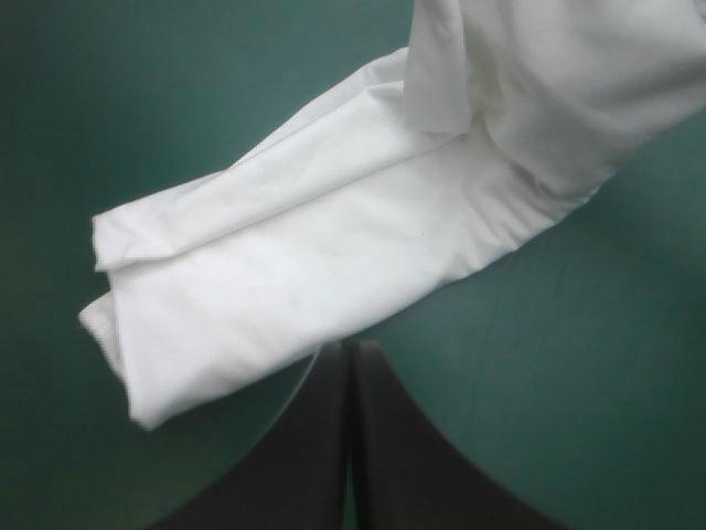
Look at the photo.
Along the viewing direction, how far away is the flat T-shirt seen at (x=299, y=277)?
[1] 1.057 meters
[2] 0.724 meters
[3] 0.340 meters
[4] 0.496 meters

[3] 0.340 meters

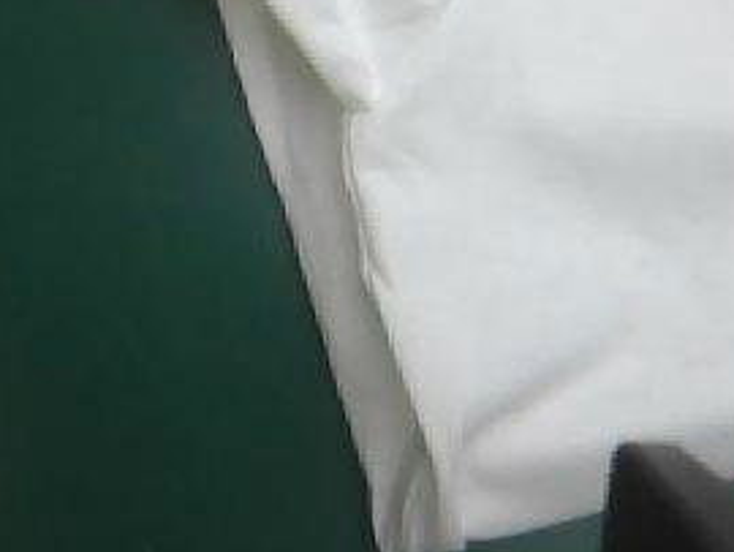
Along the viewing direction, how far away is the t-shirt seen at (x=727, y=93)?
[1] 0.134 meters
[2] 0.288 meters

[2] 0.288 meters

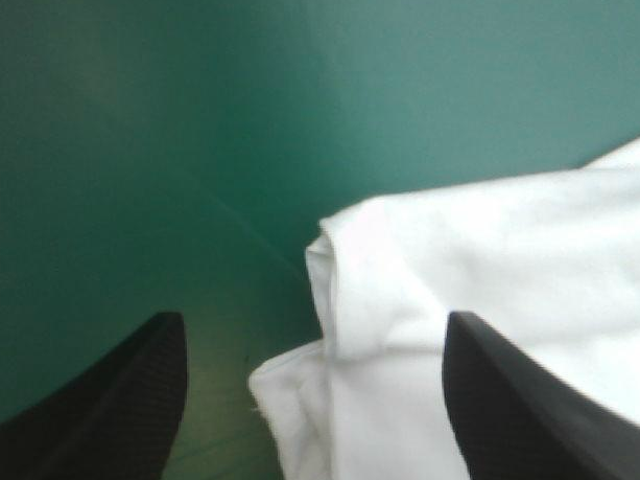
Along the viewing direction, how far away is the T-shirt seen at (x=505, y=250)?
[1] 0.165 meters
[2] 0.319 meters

[1] 0.165 meters

